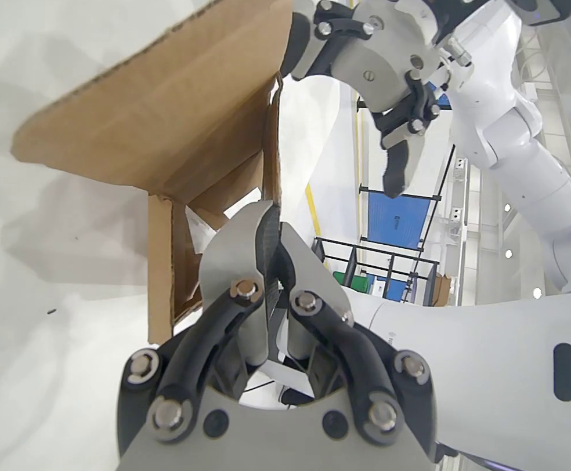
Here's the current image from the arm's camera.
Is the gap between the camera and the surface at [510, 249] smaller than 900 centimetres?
yes
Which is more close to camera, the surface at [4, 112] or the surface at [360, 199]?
the surface at [4, 112]
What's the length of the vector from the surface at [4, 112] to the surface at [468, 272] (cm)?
592 centimetres
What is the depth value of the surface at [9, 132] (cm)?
11 centimetres
